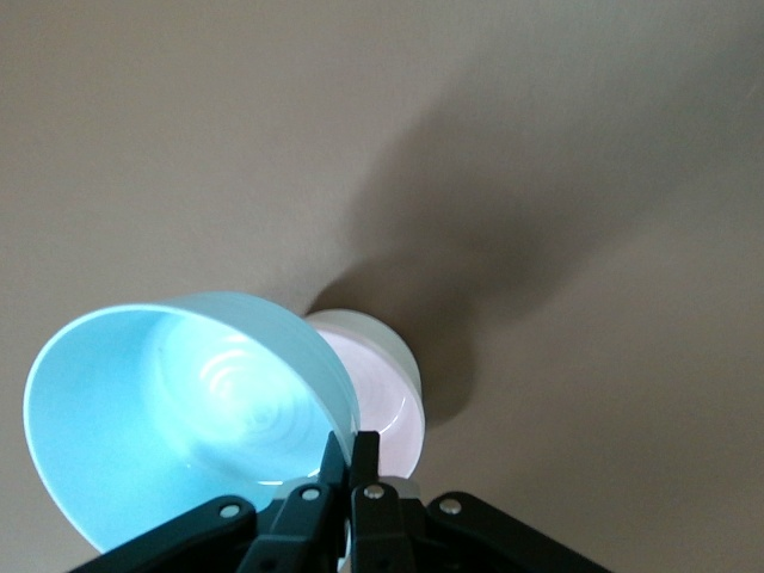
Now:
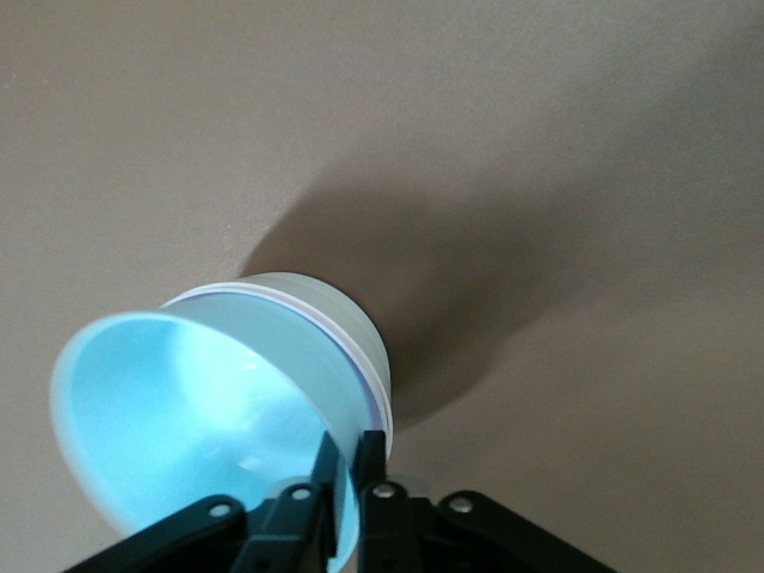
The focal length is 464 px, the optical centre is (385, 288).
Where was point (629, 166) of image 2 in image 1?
[595, 246]
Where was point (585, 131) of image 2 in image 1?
[565, 222]
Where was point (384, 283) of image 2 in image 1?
[418, 319]
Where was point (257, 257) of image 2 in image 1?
[323, 297]
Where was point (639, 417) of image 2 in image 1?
[604, 423]
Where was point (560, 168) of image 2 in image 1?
[547, 246]
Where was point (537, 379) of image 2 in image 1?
[529, 392]
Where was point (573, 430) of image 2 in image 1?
[556, 431]
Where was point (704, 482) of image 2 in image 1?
[652, 473]
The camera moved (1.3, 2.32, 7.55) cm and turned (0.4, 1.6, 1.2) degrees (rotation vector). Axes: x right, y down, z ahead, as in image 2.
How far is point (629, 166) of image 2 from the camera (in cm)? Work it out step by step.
Same point in image 1: (595, 246)
Lens distortion: small
Corrected for the turn = (595, 246) rotated by (-0.4, -1.6, -1.2) degrees = (579, 246)
Disparity in y = 246 − 166 = 80 px
Pixels from centre = 246 − 288 = -42 px
Depth = (focal length × move down − pixels from centre × move ahead) ÷ disparity = (464 × 2.32 − (-42) × 7.55) ÷ 80 = (1076.48 − (-317.1)) ÷ 80 = 1393.58 ÷ 80 = 17.4 cm
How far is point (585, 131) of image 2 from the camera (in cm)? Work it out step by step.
Same point in image 1: (565, 222)
Lens distortion: small
Corrected for the turn = (565, 222) rotated by (-0.4, -1.6, -1.2) degrees = (549, 222)
Disparity in y = 222 − 131 = 91 px
Pixels from centre = 222 − 288 = -66 px
Depth = (focal length × move down − pixels from centre × move ahead) ÷ disparity = (464 × 2.32 − (-66) × 7.55) ÷ 91 = (1076.48 − (-498.3)) ÷ 91 = 1574.78 ÷ 91 = 17.3 cm
